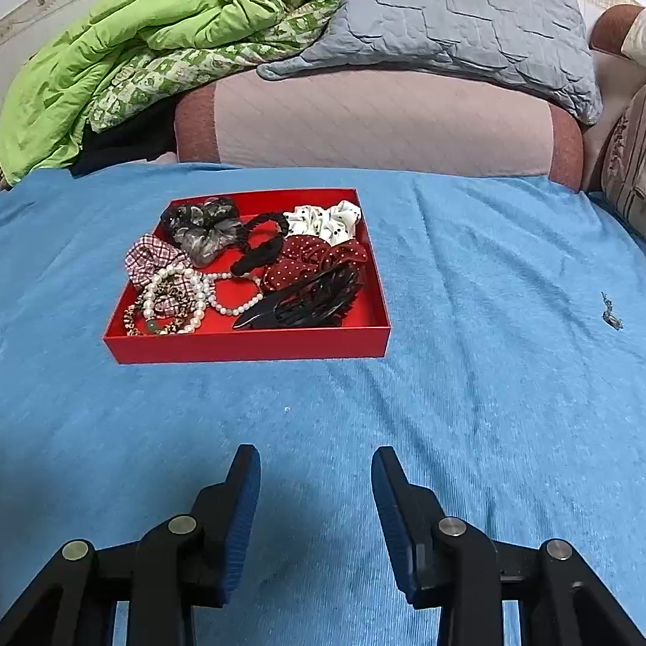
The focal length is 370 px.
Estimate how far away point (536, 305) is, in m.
0.333
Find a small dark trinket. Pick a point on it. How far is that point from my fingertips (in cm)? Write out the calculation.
Where the fingertips would meet: at (317, 461), depth ≈ 12.9 cm
Small dark trinket: at (318, 300), depth ≈ 29.1 cm
Forward = object depth - fingertip depth = 29.1 - 12.9 = 16.2 cm
Right of the fingertips ≈ 0.3 cm
Down from the fingertips ≈ -8.4 cm
Straight-line distance = √(forward² + right² + down²) = √(16.2² + 0.3² + (-8.4)²) = 18.3 cm
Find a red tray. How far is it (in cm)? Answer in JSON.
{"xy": [361, 334], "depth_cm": 27.7}
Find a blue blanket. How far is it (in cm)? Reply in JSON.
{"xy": [544, 421], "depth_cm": 25.0}
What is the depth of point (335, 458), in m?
0.241
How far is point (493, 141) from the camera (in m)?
0.513
